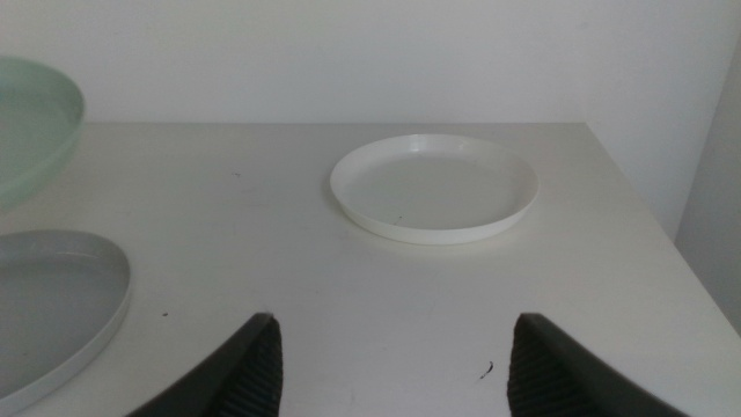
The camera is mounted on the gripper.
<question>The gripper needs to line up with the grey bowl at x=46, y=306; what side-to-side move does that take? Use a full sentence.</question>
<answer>To line the gripper up with the grey bowl at x=46, y=306, it needs to move 9.0 inches left.</answer>
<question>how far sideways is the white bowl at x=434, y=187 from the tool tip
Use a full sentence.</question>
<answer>The left/right displacement of the white bowl at x=434, y=187 relative to the tool tip is 2.0 inches right.</answer>
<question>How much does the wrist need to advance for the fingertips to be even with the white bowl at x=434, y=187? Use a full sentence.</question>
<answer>The white bowl at x=434, y=187 lies ahead of the gripper tips, along the gripper axis, by 14.3 inches.</answer>
